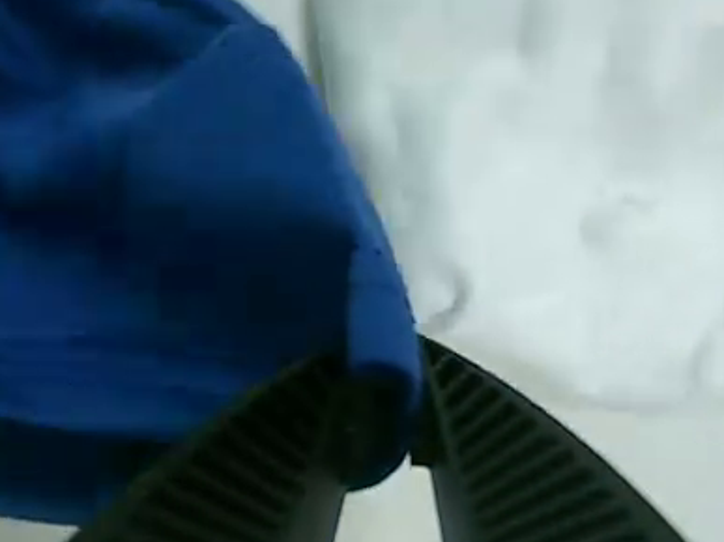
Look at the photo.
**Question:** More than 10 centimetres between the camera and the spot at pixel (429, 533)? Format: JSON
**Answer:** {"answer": true}

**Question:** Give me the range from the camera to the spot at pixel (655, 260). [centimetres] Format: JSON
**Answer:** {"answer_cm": 24.9}

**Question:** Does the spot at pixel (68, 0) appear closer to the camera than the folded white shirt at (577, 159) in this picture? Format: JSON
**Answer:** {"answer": true}

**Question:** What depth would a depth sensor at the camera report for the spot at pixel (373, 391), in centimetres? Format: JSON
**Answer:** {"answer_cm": 12.6}

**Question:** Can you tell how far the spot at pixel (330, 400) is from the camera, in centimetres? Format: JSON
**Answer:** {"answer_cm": 12.1}

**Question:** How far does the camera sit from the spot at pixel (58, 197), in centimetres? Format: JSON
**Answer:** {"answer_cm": 20.2}

